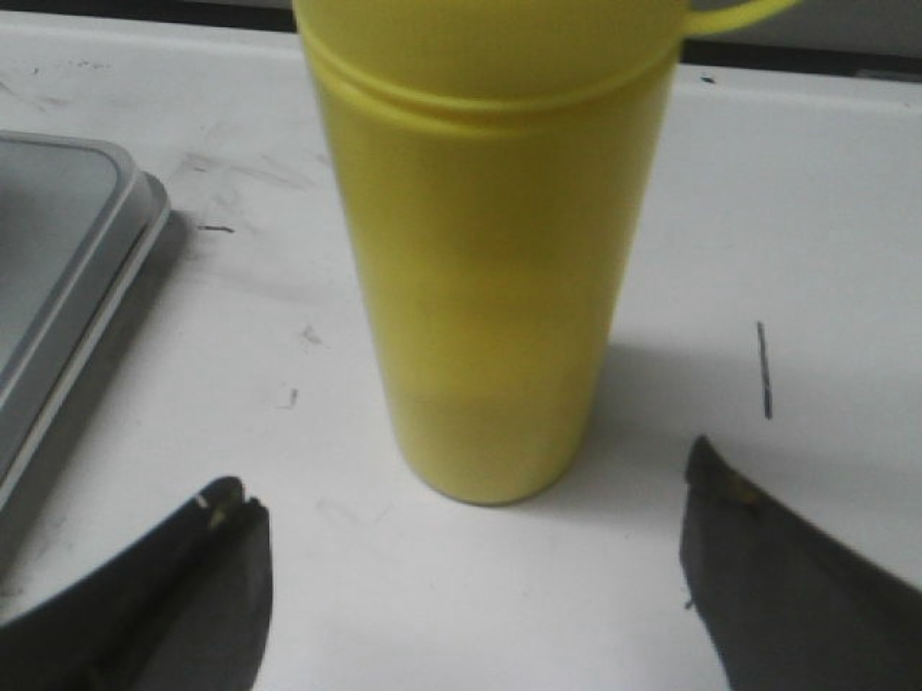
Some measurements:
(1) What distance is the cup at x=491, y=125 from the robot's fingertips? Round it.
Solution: roughly 6 centimetres
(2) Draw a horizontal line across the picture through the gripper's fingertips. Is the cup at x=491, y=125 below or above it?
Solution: above
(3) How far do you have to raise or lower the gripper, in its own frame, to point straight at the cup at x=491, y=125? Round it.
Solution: up: 6 centimetres
